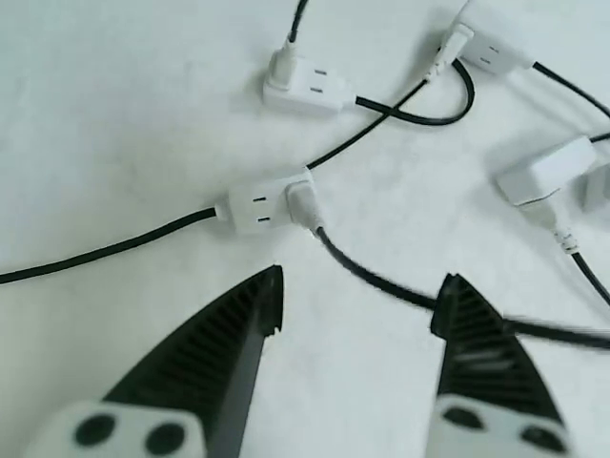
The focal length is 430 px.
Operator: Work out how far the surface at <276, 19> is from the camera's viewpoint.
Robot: 0.297m
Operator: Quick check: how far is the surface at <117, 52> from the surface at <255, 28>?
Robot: 0.094m
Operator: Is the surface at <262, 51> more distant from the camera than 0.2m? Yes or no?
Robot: Yes
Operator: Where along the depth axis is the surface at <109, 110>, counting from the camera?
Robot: 0.281m
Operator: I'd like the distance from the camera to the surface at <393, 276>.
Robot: 0.265m
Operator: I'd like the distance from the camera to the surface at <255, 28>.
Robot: 0.297m
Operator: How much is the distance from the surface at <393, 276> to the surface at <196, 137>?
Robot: 0.154m
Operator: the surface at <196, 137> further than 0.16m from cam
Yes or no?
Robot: Yes
